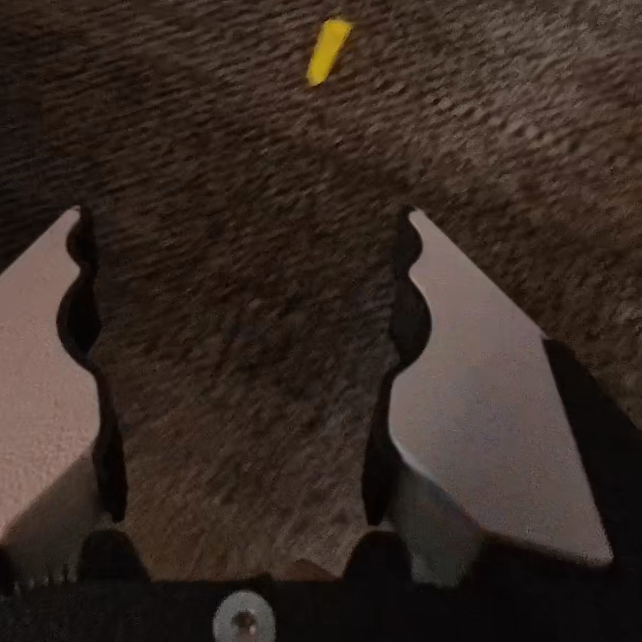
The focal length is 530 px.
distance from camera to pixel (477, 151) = 13 in
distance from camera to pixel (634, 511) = 3 in
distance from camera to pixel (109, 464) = 3 in
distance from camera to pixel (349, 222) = 13 in
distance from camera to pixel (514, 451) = 3 in
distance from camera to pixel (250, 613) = 2 in
